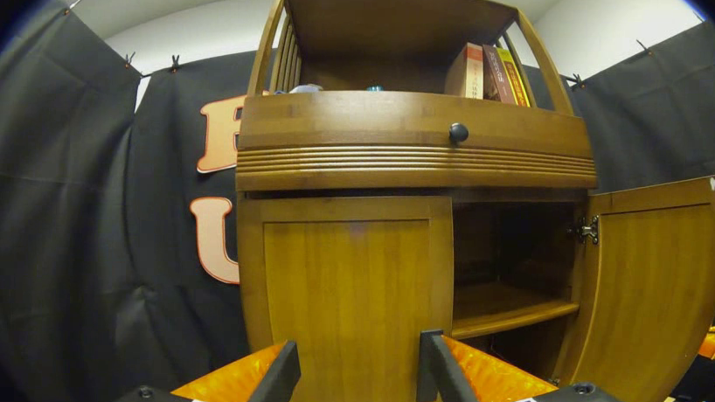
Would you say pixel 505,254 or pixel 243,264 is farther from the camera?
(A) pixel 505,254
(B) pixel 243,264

A

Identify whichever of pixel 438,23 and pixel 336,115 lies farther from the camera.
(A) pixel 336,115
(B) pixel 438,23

B

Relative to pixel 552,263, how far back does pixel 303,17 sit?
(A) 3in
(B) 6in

B

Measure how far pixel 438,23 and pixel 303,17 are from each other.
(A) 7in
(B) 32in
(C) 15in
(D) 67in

C

